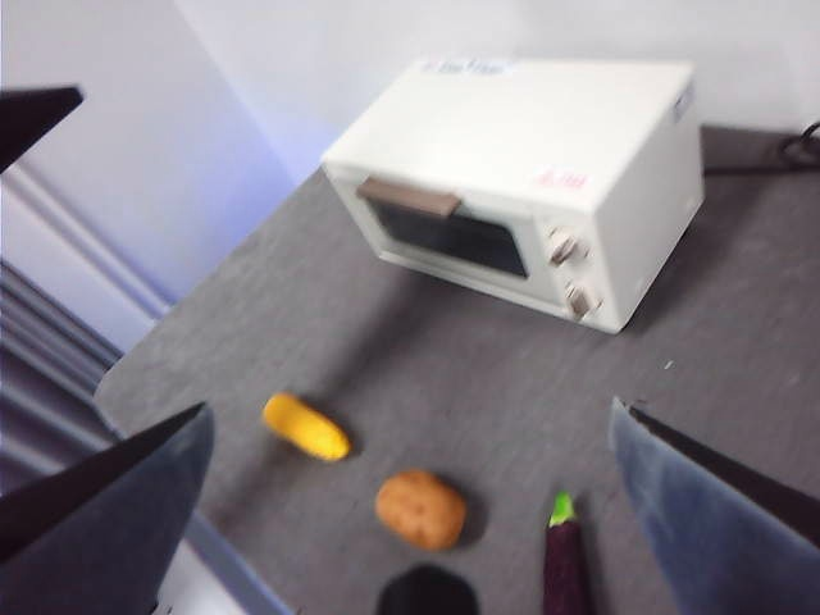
[INFO] TCP lateral offset to the eggplant: 11.9 centimetres to the right
[INFO] fingertips to the eggplant along approach axis: 24.7 centimetres
